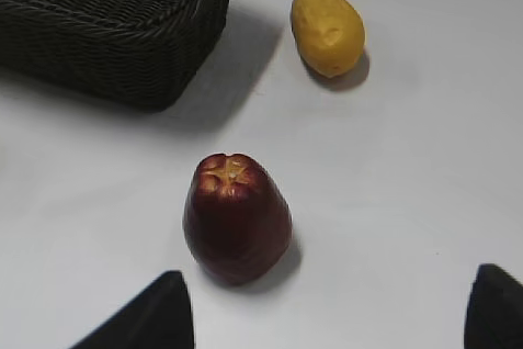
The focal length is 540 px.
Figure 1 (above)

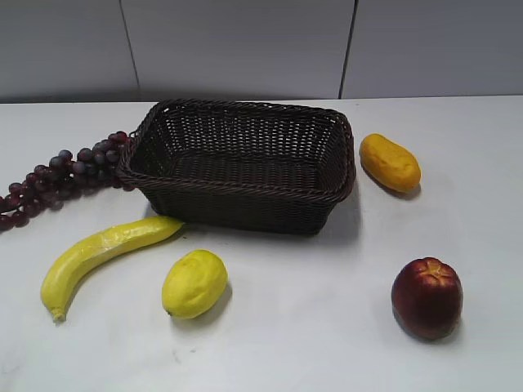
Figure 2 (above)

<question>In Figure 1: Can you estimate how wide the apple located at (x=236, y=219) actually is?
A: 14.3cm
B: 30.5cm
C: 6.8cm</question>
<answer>C</answer>
